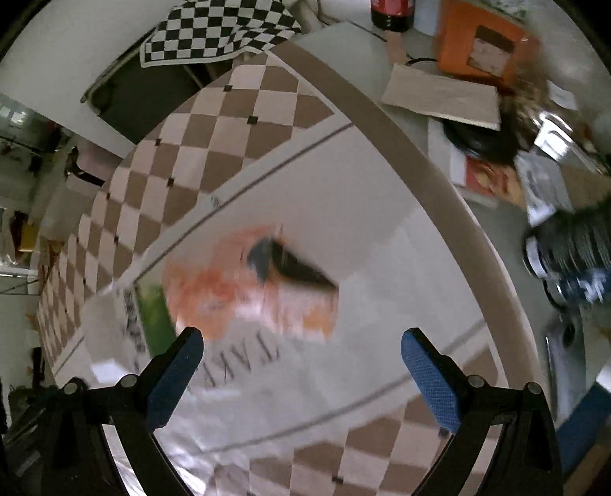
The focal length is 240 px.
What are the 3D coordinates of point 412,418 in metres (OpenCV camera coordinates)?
(0.099, 0.154, 0.163)

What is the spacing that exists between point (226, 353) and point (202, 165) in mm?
205

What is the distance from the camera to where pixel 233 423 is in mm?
191

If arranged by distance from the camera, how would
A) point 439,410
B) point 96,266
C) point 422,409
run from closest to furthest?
point 439,410 < point 422,409 < point 96,266

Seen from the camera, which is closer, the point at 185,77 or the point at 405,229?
the point at 405,229

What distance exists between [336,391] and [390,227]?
0.496ft

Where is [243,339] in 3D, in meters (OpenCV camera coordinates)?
(-0.056, 0.083, 0.204)

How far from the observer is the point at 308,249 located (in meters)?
0.210

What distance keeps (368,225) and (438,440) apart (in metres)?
0.227

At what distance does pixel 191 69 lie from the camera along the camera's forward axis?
61.1 cm

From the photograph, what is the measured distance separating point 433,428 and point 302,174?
0.279 m

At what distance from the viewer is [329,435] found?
17.4cm

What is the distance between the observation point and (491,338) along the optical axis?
16.2 cm

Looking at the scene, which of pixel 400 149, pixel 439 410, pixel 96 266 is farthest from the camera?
pixel 96 266

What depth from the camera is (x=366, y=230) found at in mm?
203

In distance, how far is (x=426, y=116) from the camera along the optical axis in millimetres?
207

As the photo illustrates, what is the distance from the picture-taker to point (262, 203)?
225 mm

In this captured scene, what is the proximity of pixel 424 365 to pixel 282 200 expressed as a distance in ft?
0.597

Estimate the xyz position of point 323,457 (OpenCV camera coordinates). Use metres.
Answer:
(0.020, 0.206, 0.170)

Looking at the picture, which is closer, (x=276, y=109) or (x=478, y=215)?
(x=478, y=215)

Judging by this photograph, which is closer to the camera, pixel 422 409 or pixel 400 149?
pixel 422 409

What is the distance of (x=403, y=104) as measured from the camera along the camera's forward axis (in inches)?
8.10

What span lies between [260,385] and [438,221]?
8.69 inches
